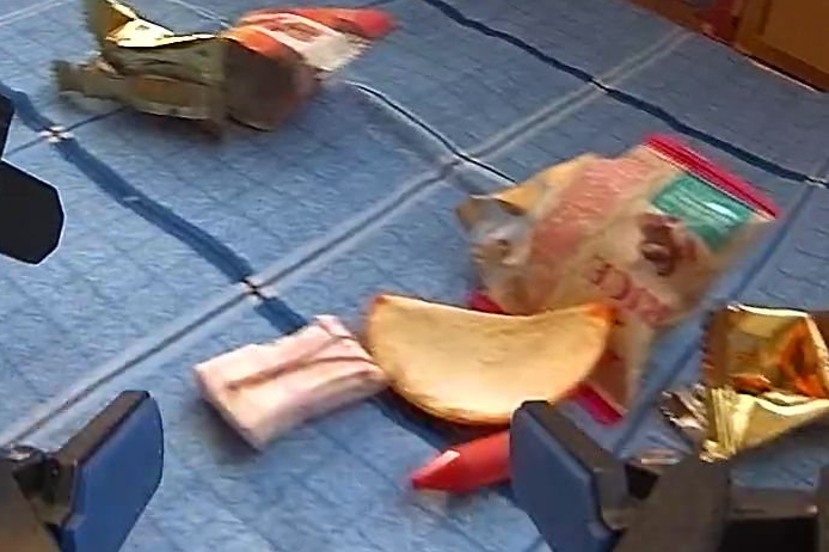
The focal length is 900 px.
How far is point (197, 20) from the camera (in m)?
0.397
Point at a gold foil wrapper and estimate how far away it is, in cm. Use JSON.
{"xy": [784, 379], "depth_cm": 21.6}
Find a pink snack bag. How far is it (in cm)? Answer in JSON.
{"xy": [619, 222], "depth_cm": 24.3}
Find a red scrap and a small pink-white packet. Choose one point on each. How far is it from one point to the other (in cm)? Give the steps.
Red scrap: pixel (462, 461), depth ≈ 20.8 cm
Small pink-white packet: pixel (288, 379), depth ≈ 22.5 cm
Gap across the image ≈ 4.6 cm
Depth gap = 22.5 - 20.8 = 1.7 cm
Total distance = sqrt(gap across the image^2 + depth gap^2) = sqrt(4.6^2 + 1.7^2) = 4.9 cm
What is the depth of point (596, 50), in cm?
42.4
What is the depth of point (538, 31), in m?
0.434
